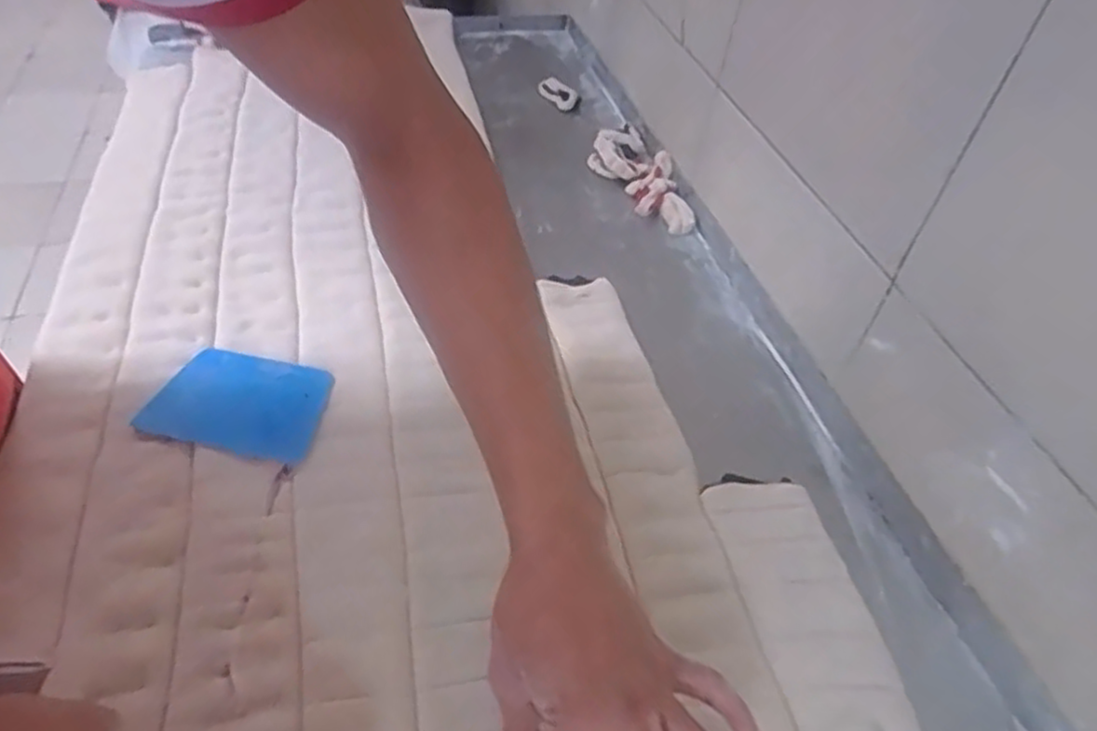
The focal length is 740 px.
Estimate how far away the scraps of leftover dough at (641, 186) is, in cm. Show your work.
Opposite edges: (599, 131), (696, 226)
True size: about 14.8 cm
Size in pixels = sqrt((696 - 599)^2 + (226 - 131)^2) = 136 px
Depth = focal length * true size / size in pixels = 740 * 14.8 / 136 = 80.5 cm
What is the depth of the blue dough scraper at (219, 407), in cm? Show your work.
Opposite edges: (141, 408), (312, 444)
True size: about 12.9 cm
Size in pixels = sqrt((312 - 141)^2 + (444 - 408)^2) = 175 px
Depth = focal length * true size / size in pixels = 740 * 12.9 / 175 = 54.5 cm
